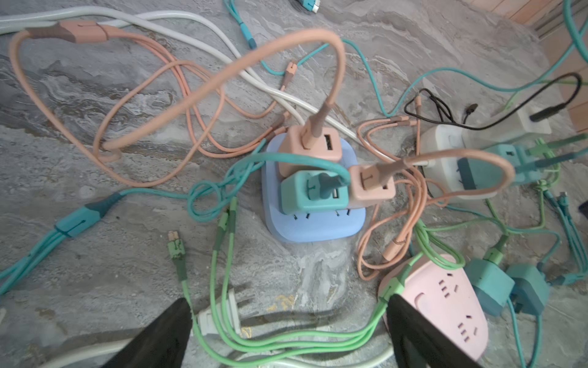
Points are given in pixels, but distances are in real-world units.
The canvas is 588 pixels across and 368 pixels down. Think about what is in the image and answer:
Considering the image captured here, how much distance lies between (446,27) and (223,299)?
546 millimetres

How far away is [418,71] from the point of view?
0.329 m

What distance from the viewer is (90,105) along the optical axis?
7.12 inches

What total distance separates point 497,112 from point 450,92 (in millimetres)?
113

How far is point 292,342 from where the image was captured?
16.7cm

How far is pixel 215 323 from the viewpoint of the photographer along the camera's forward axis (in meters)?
0.157

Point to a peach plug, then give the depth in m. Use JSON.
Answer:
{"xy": [310, 149], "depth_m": 0.145}

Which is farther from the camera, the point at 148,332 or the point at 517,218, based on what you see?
the point at 517,218

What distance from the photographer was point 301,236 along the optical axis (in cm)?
17.9

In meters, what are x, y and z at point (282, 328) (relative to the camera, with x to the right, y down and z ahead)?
(-0.005, 0.118, 0.186)

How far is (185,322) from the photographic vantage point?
89mm

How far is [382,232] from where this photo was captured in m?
0.240

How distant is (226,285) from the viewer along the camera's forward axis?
0.539 feet

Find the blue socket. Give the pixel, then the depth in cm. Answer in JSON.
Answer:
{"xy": [315, 222], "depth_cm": 18.5}

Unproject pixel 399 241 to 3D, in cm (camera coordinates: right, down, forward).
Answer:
(10.4, 4.7, 19.5)

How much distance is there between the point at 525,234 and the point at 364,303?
1.010 feet

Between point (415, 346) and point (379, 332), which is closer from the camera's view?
point (415, 346)

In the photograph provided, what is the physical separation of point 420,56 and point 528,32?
0.400 metres

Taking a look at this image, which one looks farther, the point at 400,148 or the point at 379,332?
the point at 400,148

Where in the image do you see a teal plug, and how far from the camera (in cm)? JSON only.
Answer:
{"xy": [310, 194], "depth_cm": 13.3}
